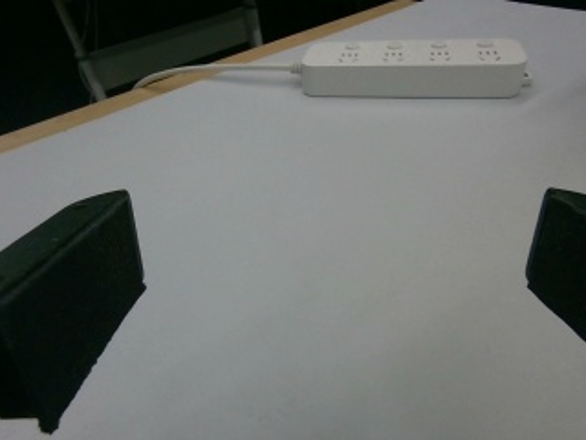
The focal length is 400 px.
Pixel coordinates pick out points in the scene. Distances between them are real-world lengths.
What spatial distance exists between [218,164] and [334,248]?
0.14m

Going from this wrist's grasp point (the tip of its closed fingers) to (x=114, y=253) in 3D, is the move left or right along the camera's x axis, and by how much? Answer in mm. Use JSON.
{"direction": "left", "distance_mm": 51}

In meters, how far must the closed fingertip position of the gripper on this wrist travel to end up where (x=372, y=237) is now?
0.13

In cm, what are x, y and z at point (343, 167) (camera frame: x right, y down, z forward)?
(3.8, -3.9, 29.5)

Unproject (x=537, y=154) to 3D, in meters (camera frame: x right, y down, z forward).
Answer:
(0.177, -0.047, 0.280)

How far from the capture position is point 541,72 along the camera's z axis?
0.38m

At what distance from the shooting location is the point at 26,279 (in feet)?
0.20

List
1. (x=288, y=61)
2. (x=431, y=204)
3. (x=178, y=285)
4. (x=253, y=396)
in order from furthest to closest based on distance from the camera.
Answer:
(x=288, y=61) → (x=431, y=204) → (x=178, y=285) → (x=253, y=396)

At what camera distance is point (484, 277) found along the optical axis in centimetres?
20.4

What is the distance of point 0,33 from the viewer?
4.585 feet

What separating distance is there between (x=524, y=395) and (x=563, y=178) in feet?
0.54

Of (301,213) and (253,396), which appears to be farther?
(301,213)

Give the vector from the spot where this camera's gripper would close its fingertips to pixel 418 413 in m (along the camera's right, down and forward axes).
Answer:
(0.036, 0.071, 0.044)

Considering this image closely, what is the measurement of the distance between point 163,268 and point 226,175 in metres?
0.10

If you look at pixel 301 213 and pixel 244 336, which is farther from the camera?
pixel 301 213

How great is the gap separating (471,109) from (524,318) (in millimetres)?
219

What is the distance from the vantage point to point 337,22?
579 millimetres

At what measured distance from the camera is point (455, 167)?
0.914 ft

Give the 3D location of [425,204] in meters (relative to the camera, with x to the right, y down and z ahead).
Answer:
(0.086, -0.010, 0.253)

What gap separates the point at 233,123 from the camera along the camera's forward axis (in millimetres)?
371

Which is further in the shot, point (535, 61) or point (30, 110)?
point (30, 110)

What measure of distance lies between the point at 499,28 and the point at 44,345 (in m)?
0.58

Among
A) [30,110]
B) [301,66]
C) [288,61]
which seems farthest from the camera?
[30,110]

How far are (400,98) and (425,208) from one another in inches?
6.38

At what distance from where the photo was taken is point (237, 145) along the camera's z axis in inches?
13.34

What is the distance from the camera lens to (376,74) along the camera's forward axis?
0.36 m

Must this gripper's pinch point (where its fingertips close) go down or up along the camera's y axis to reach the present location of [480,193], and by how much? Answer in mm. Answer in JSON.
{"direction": "up", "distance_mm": 24}
